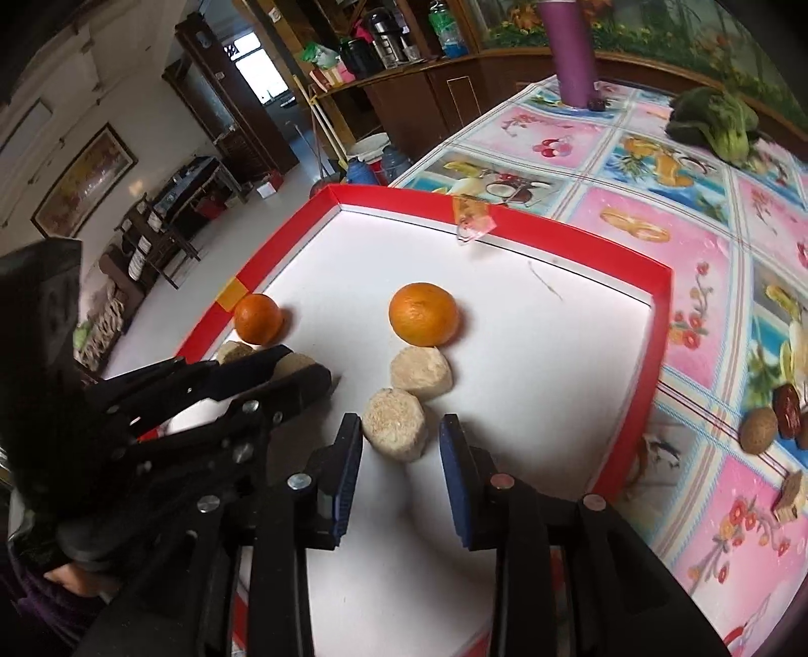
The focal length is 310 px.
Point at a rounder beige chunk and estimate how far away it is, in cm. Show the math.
Pixel: (394, 423)
Edges: (384, 455), (407, 393)
Span in the image = √((407 − 384)² + (455 − 393)²) = 66 px
Physical span ≈ 2.5 cm
Distance = focal length × physical span ÷ span in the image = 310 × 2.5 ÷ 66 = 11.7 cm
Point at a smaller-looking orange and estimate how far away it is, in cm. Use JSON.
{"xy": [256, 316], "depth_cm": 17.4}
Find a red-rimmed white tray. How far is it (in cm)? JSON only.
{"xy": [556, 352], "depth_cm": 13.0}
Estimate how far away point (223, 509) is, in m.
0.060
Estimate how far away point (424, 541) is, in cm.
10.6
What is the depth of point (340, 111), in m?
1.504
